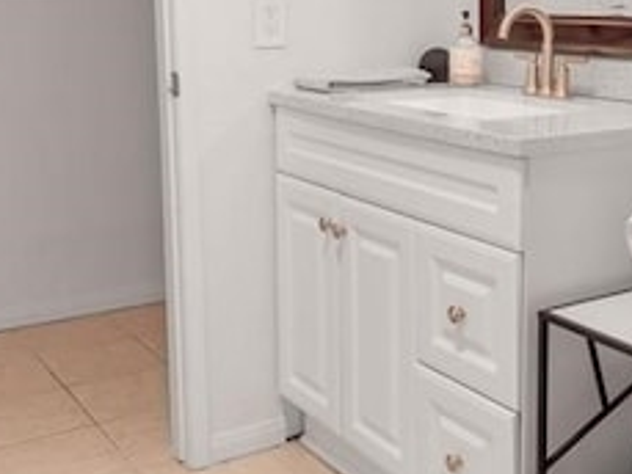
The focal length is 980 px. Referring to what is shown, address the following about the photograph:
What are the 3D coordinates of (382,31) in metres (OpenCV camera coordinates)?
(0.16, -0.50, 2.36)

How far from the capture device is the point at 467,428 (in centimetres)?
176

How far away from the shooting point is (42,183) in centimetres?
332

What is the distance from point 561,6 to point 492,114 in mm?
352

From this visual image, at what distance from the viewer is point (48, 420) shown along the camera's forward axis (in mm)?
2700

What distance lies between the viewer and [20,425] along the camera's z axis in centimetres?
268

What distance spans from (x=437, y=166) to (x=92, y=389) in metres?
1.50

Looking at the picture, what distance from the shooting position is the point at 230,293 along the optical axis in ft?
7.65

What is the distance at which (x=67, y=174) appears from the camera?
335cm

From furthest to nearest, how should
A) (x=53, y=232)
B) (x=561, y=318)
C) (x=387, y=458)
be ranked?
(x=53, y=232) > (x=387, y=458) > (x=561, y=318)

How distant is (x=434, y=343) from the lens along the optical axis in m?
1.81

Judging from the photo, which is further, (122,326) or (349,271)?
(122,326)

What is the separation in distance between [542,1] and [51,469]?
1.55 meters

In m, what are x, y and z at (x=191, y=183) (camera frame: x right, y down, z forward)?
(-0.27, -0.13, 2.23)

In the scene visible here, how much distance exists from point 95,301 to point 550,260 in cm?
220

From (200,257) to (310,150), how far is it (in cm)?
36

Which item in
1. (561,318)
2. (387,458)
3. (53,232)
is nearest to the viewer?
(561,318)

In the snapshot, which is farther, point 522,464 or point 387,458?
point 387,458

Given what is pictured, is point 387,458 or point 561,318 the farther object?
point 387,458

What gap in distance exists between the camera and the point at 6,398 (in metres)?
2.85

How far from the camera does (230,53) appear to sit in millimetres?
2198

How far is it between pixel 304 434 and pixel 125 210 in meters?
1.28

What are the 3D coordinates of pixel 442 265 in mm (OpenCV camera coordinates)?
(229, 50, 1762)
